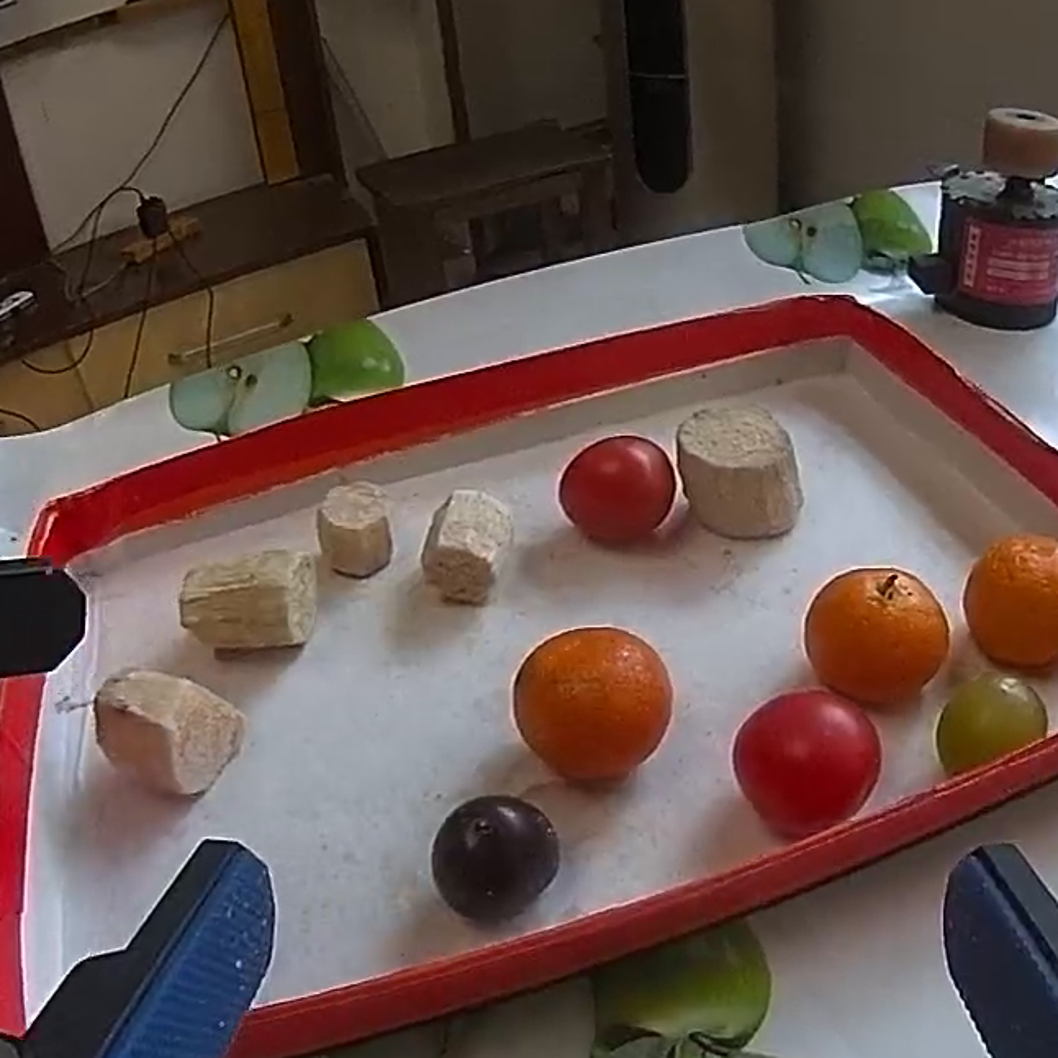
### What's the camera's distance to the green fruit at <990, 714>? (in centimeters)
21.7 cm

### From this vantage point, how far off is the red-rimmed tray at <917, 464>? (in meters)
0.324 m

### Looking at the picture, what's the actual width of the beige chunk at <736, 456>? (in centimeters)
3.3 cm

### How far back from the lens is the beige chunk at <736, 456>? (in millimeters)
286 mm

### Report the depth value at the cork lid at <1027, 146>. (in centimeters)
35.1 cm

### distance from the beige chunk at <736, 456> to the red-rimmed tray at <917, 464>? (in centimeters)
7.6 cm

